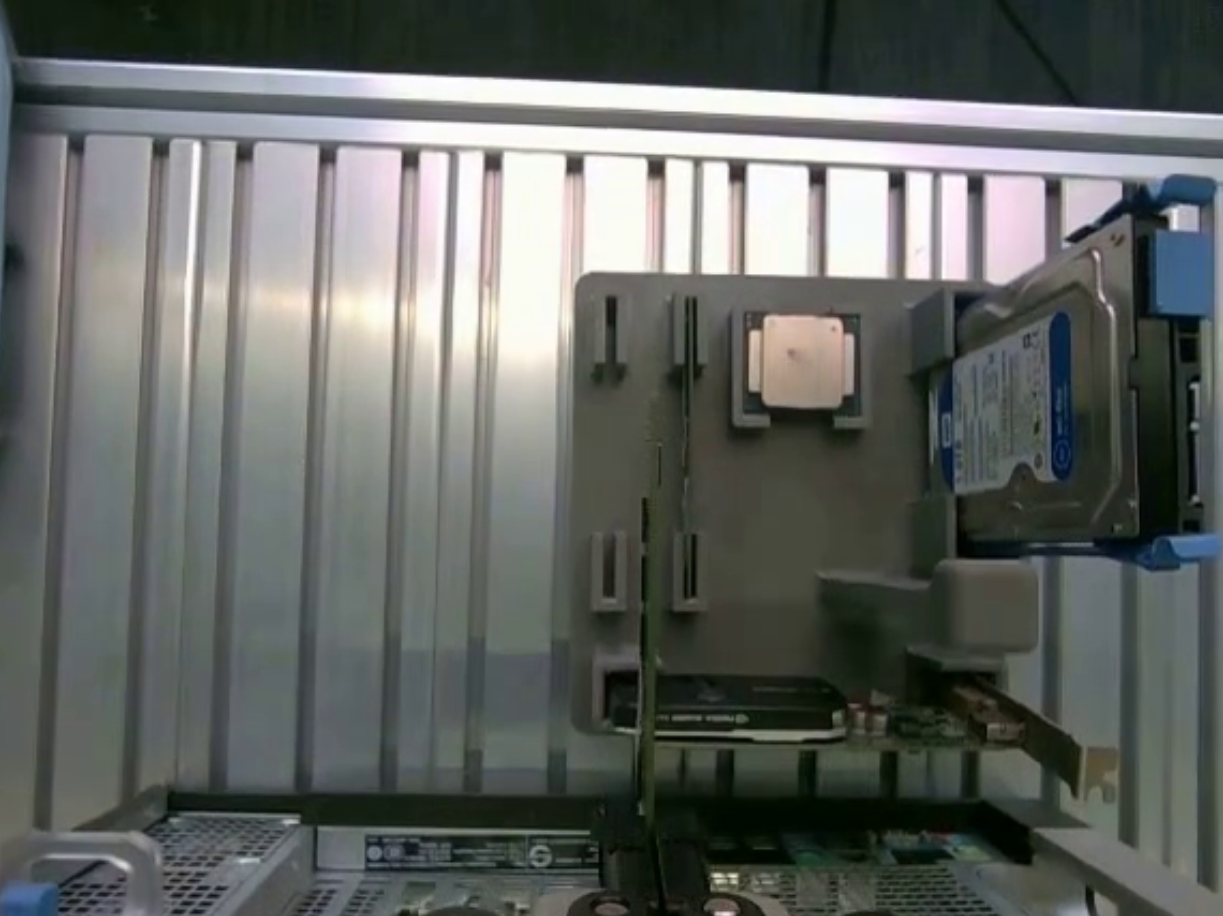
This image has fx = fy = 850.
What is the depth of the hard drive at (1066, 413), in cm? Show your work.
True size ≈ 10.1 cm
Edges: (1066, 252), (1066, 543)
Size in pixels = 543 − 252 = 291 px
Depth = focal length × true size / size in pixels = 850 × 10.1 / 291 = 29.5 cm
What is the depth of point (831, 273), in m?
0.412
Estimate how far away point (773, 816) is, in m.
0.386
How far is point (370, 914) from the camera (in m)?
0.329
